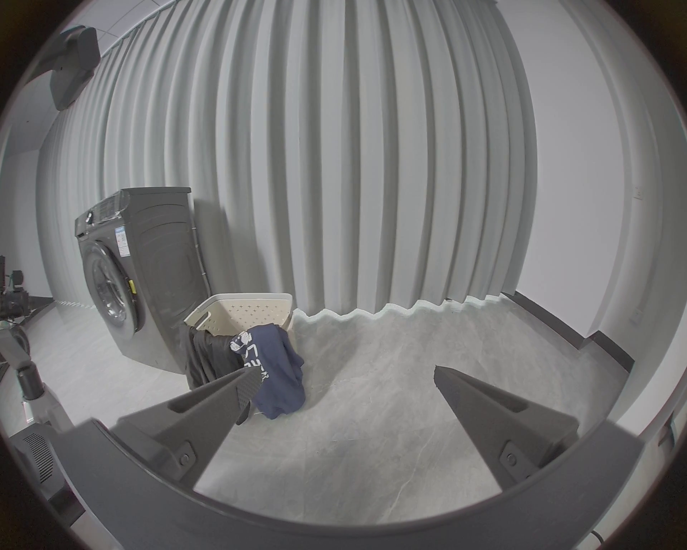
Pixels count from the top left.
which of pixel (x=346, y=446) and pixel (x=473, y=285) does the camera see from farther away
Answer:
pixel (x=473, y=285)
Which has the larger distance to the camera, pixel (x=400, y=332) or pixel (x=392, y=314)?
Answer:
pixel (x=392, y=314)
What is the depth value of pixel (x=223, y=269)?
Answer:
about 1.031 metres
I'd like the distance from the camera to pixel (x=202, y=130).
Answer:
about 0.710 metres
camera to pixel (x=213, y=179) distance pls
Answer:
about 0.855 metres
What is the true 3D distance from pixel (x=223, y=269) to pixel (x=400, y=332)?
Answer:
about 1.119 metres
